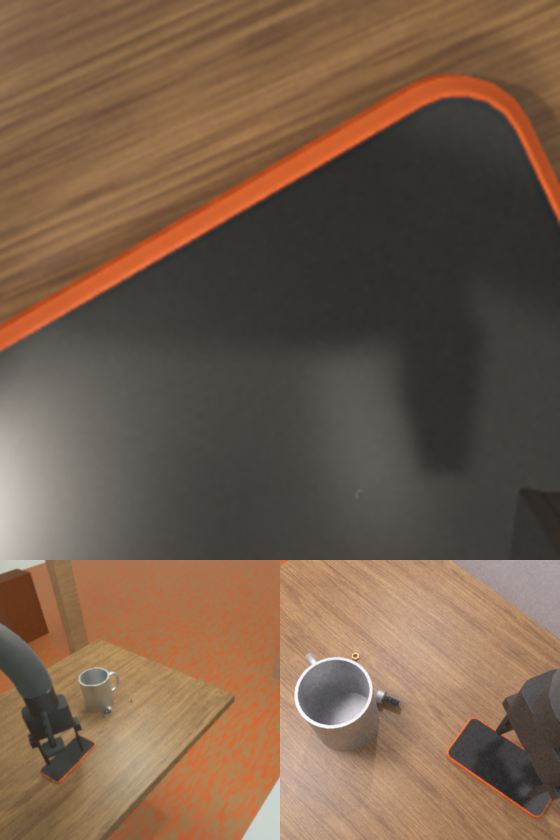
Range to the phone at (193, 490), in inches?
The phone at (193, 490) sits about 4.8 in away.
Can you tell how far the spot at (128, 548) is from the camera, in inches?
4.9 in, roughly.
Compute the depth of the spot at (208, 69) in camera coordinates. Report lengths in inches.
4.6 in or so.
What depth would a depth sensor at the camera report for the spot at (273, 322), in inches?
It's 4.6 in away.
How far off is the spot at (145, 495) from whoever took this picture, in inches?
The depth is 4.8 in.
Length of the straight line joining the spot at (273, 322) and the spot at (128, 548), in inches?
I'd say 1.5 in.
